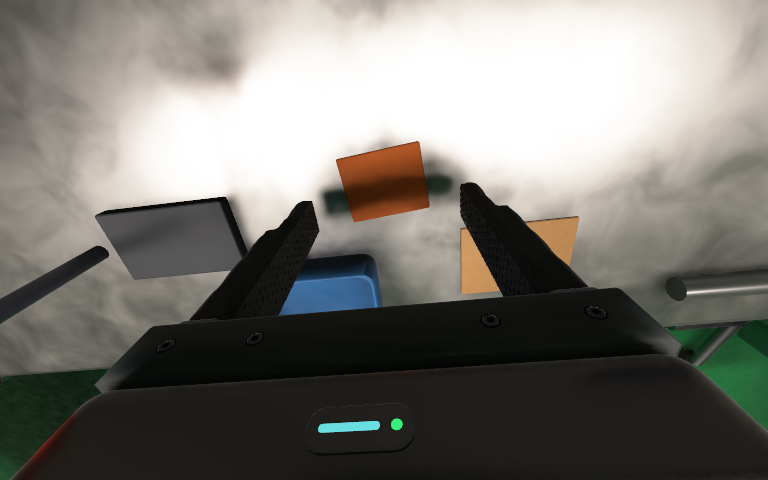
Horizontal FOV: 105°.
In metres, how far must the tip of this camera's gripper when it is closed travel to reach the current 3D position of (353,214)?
0.033

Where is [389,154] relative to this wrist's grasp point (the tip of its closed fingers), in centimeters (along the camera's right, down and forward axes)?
(0.2, -3.7, -0.1)

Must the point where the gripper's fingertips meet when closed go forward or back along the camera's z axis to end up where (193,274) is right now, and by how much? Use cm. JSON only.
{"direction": "forward", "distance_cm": 5.3}

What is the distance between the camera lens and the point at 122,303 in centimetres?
27.7

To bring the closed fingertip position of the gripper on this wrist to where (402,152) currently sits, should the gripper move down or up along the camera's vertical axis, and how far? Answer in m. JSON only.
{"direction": "up", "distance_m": 0.038}

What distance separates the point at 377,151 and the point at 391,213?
1.87 inches

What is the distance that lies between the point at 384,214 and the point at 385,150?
4.8 cm

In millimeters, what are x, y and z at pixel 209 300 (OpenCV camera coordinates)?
(-66, 23, 111)

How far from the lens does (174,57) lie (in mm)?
184

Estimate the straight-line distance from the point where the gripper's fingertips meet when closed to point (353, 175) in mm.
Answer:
35

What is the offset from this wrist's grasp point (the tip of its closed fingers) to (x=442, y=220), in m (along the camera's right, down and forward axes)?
(0.044, 0.007, 0.025)

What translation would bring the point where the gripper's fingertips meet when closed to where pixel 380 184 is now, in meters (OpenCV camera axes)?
(-0.005, -0.018, 0.009)

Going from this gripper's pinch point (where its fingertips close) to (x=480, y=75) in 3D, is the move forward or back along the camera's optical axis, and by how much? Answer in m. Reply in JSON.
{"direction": "back", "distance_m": 0.022}

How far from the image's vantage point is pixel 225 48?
0.181 meters

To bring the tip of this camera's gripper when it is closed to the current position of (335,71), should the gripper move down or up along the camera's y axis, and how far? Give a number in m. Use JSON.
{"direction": "up", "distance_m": 0.083}

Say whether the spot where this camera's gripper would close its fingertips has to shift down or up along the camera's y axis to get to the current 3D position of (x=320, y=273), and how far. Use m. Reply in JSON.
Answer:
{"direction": "down", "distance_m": 0.047}

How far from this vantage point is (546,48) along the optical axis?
0.585ft

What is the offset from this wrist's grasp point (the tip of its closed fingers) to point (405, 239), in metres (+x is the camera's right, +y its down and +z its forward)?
(0.015, 0.022, 0.033)

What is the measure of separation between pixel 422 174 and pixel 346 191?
0.186 ft

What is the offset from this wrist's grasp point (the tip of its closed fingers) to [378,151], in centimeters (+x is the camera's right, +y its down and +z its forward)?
(-0.6, -3.9, -0.2)
